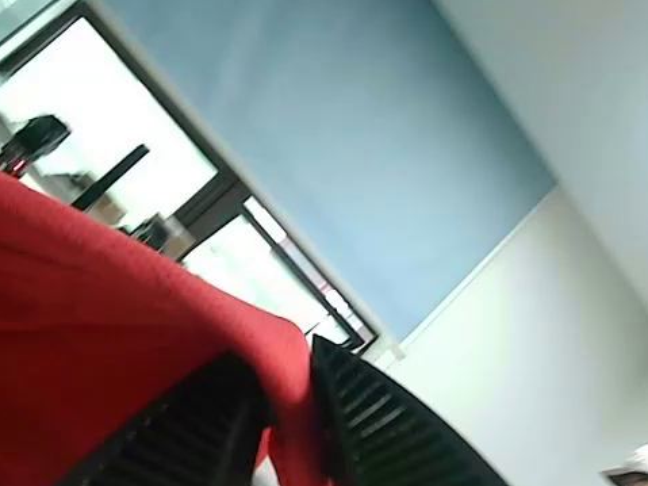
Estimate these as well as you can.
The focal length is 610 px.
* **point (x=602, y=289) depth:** 3606mm
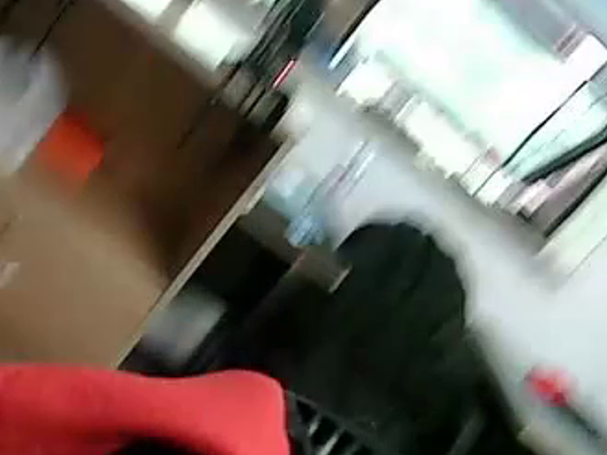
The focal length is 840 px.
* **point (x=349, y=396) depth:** 1987mm
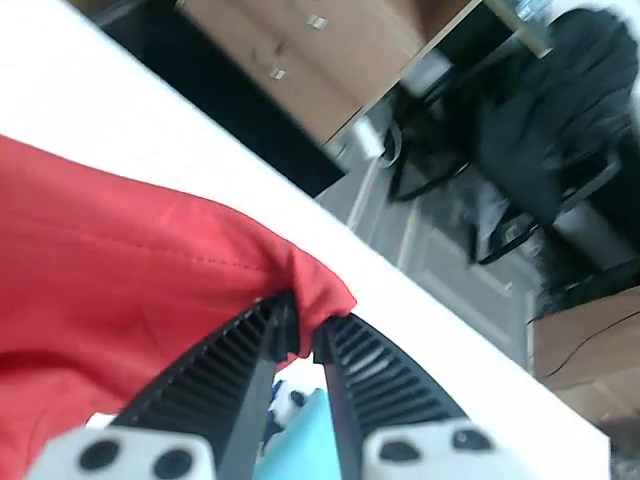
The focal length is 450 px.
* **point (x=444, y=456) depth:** 73mm
